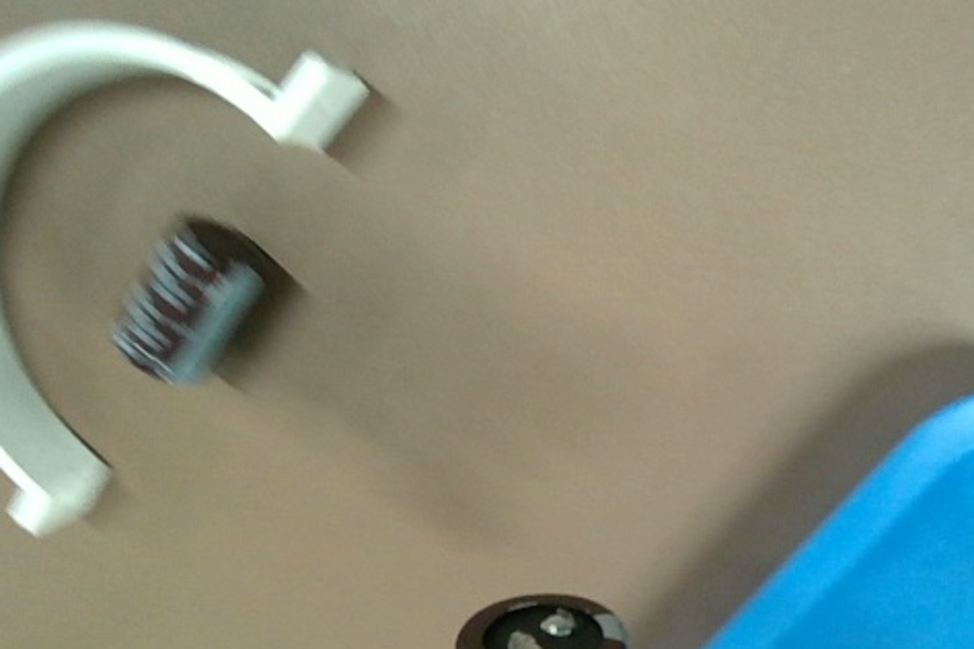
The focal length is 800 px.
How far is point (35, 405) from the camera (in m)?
0.285
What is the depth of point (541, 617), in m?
0.148
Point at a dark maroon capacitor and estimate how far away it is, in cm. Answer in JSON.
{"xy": [200, 290], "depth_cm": 23.6}
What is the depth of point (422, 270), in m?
0.251
